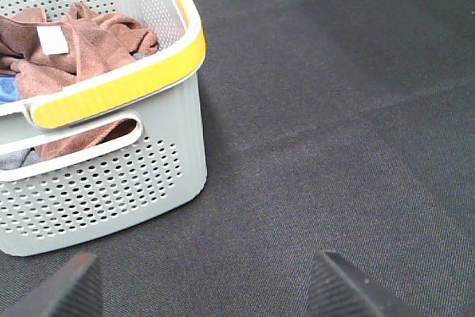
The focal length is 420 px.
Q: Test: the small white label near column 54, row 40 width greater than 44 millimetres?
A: no
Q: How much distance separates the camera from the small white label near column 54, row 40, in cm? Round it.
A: 47
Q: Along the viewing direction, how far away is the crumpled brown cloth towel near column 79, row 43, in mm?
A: 464
